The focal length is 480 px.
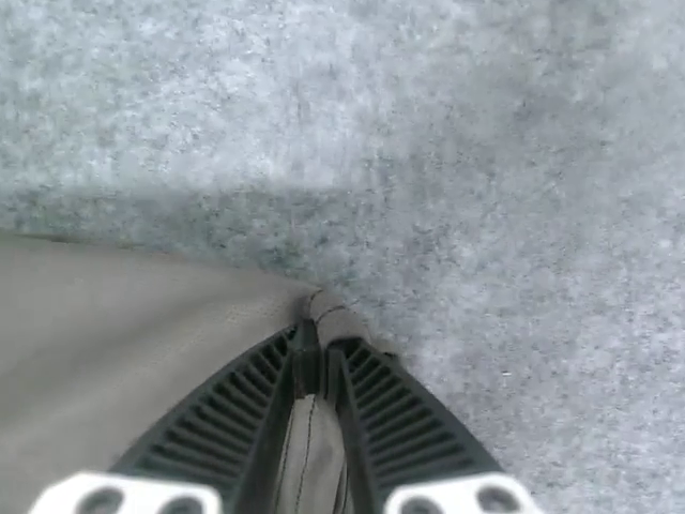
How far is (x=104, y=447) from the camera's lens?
0.554 ft

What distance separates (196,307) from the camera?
166 millimetres

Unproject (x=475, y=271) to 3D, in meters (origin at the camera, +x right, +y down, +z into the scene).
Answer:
(0.048, 0.005, 0.187)

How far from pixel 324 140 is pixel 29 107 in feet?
0.341

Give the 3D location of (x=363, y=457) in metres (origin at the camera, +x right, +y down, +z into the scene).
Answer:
(0.002, 0.036, 0.086)

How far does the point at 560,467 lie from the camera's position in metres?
0.203

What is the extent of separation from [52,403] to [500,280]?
0.551ft

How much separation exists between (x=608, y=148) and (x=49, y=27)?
20.5 cm

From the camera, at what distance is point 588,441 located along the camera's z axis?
201 millimetres

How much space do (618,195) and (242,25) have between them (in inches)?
6.00

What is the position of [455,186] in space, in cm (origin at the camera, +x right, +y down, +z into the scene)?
(3.9, -2.7, 18.2)

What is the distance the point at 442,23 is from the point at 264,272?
111 mm

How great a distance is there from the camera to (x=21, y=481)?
0.554 ft

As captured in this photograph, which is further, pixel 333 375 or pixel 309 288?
pixel 309 288

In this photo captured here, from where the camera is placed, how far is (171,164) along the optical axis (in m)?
0.175

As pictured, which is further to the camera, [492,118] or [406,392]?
[492,118]

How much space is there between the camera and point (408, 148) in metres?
0.178

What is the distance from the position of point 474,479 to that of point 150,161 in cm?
15.1

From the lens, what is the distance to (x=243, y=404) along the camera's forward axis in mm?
99

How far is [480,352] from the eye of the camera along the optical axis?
0.630 ft

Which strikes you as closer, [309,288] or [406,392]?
[406,392]
